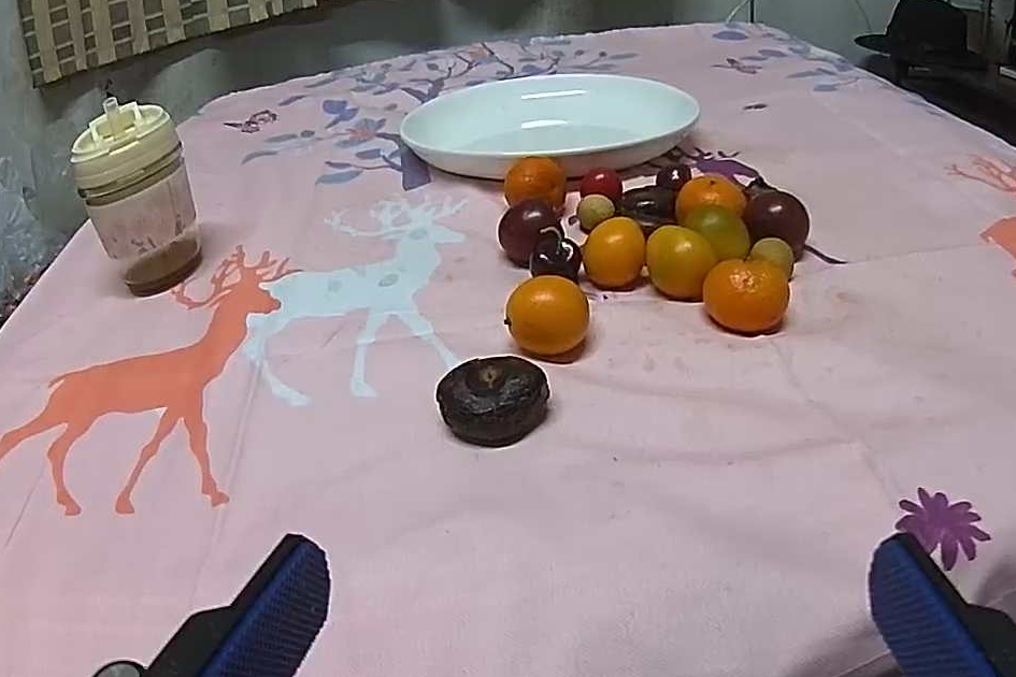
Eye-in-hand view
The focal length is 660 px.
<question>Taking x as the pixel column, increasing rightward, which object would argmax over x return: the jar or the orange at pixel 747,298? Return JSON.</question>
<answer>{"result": "the orange"}</answer>
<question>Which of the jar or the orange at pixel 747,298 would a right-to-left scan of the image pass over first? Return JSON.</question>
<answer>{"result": "the orange"}</answer>
